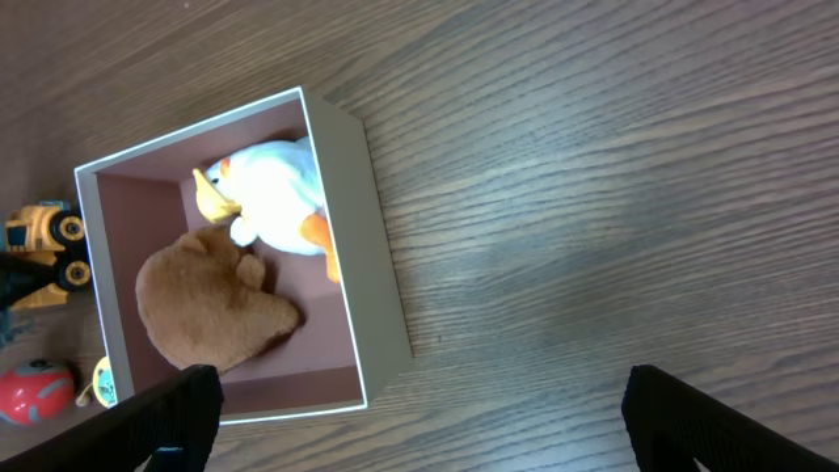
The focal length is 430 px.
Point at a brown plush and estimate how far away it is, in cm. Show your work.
Position in the image: (211, 316)
Edge pixels: (173, 245), (244, 358)
Size in the image = sqrt((244 - 173)**2 + (358 - 245)**2) = 133 px
True size ~ 9.6 cm
Distance = focal length * true size / size in the image = 430 * 9.6 / 133 = 31.0 cm
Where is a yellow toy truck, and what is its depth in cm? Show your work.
Position in the image: (45, 268)
Edge pixels: (45, 202), (45, 306)
Size in the image = 306 - 202 = 104 px
True size ~ 9.2 cm
Distance = focal length * true size / size in the image = 430 * 9.2 / 104 = 38.0 cm
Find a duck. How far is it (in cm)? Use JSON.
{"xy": [260, 184], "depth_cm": 27.4}
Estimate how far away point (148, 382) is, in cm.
31.3
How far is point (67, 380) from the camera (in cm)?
40.9
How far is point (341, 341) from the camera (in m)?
0.340
